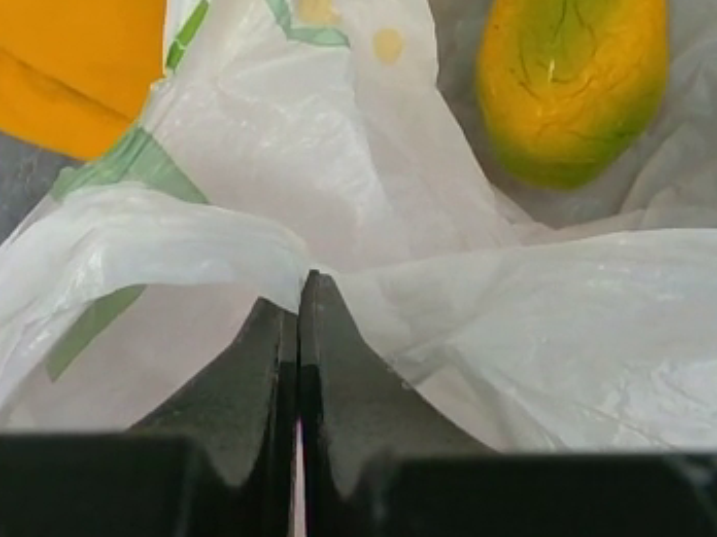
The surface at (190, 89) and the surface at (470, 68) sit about 0.188 m from each other.
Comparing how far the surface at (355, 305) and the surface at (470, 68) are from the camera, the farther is the surface at (470, 68).
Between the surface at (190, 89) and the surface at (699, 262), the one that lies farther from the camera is the surface at (190, 89).
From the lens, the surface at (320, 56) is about 0.169 m away.
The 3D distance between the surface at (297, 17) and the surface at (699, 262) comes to 0.093 m.
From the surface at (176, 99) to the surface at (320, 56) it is 0.032 m.
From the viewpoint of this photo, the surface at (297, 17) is 0.168 m away.
